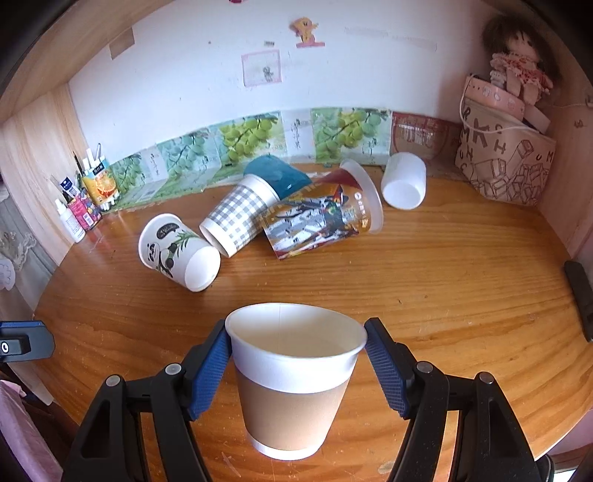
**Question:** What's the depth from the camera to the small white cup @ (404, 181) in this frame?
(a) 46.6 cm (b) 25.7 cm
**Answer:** b

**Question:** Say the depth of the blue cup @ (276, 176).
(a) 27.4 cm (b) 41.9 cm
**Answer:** a

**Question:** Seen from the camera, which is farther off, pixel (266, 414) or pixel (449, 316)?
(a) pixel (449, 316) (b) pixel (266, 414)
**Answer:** a

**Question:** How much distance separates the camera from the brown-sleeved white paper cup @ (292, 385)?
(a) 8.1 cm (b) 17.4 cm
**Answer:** a

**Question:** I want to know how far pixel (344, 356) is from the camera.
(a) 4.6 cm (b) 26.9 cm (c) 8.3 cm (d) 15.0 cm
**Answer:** c

